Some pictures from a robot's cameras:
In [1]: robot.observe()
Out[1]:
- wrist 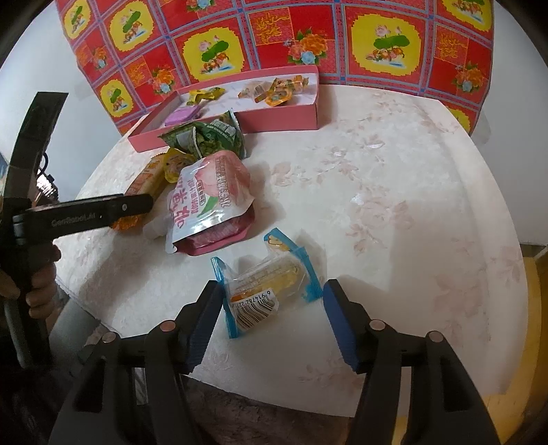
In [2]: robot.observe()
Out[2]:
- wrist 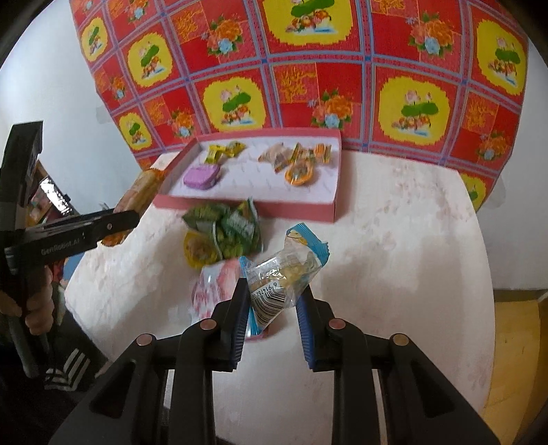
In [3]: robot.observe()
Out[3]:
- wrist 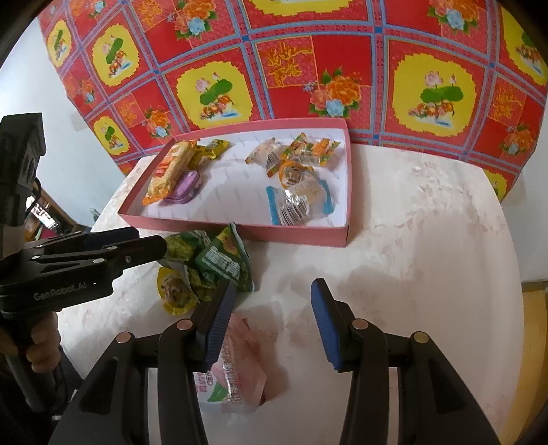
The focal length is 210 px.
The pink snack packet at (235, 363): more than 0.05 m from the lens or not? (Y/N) Y
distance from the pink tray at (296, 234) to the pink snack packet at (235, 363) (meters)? about 0.107 m
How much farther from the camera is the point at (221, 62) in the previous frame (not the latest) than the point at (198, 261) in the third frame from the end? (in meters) 0.109 m
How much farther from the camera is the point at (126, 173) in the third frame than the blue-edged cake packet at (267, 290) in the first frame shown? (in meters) 0.332 m
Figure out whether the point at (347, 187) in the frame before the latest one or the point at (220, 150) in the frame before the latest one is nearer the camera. the point at (347, 187) in the frame before the latest one
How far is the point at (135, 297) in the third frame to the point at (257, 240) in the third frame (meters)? about 0.151 m
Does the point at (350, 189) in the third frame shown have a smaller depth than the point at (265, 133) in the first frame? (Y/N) Y
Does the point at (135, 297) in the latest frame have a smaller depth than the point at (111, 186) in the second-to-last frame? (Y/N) Y
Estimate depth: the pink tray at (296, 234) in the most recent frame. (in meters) about 0.170 m
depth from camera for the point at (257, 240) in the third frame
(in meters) about 0.196 m
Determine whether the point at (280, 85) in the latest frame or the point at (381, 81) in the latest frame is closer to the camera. the point at (381, 81) in the latest frame
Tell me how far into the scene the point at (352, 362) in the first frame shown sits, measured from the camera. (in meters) about 0.061 m
